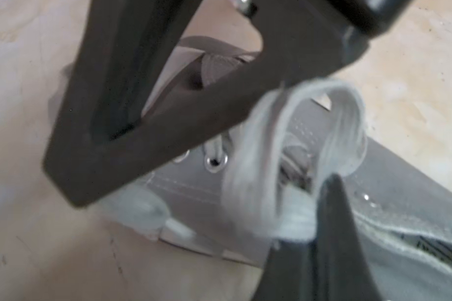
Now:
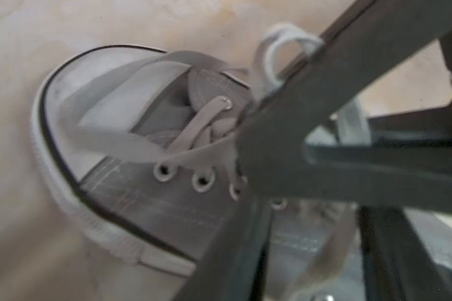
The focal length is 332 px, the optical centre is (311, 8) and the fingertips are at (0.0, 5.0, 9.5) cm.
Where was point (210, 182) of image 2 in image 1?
[221, 161]
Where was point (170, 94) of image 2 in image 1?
[184, 79]
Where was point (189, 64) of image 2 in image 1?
[203, 50]
